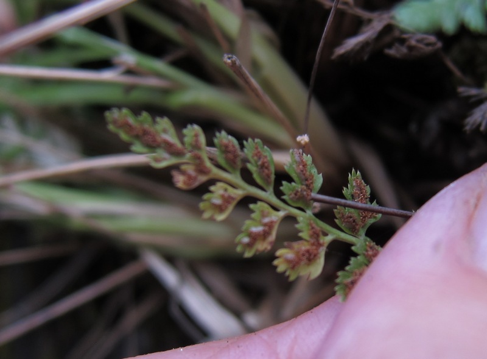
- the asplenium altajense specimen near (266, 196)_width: 1 cm.
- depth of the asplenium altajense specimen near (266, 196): 6 cm.
